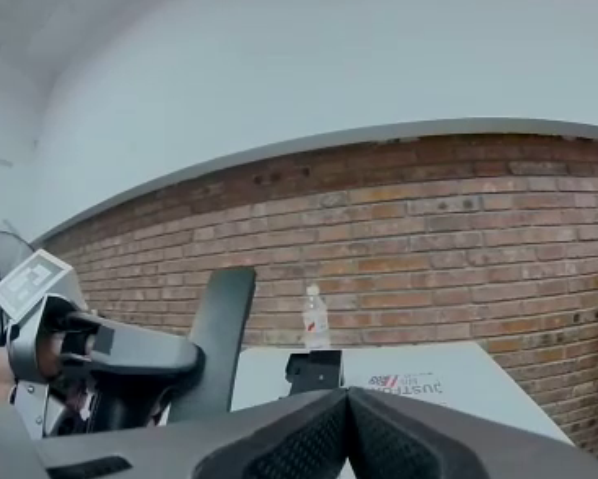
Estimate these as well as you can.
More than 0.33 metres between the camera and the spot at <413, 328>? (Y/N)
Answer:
Y
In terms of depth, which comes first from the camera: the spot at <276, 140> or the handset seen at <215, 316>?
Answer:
handset seen at <215, 316>
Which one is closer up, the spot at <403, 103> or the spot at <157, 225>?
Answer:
spot at <403, 103>
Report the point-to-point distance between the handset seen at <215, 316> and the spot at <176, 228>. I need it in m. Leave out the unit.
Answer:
1.022
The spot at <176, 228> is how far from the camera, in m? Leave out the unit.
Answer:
1.087
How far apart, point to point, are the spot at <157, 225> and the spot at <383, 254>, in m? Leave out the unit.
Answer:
1.031
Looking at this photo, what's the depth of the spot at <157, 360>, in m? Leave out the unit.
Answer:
0.151
